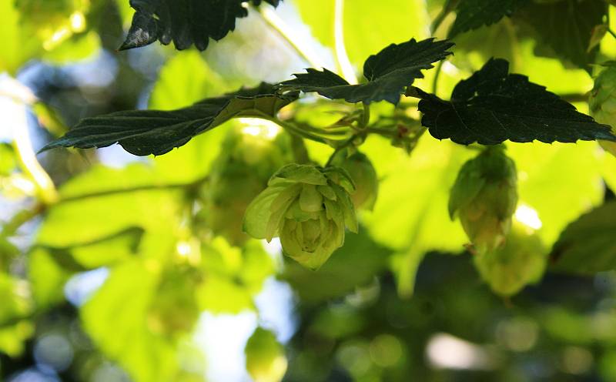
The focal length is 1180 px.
[INFO] estimated 3D distance, the green hop cone at pixel (241, 179) to the dark green leaf at pixel (170, 122): 6.8cm
[INFO] the green hop cone at pixel (241, 179) camera distance: 36.4cm
[INFO] excess range of pixel (562, 165) relative to the small unripe hop cone at pixel (304, 212): 14.7cm
[INFO] the dark green leaf at pixel (170, 122) vs pixel (386, 159) farther: pixel (386, 159)
[INFO] greater camera distance (pixel (541, 29), pixel (137, 171)): pixel (137, 171)
[INFO] distance the small unripe hop cone at pixel (304, 212) to pixel (541, 29): 9.7cm
[INFO] pixel (386, 159)–pixel (137, 171) distance: 15.2cm
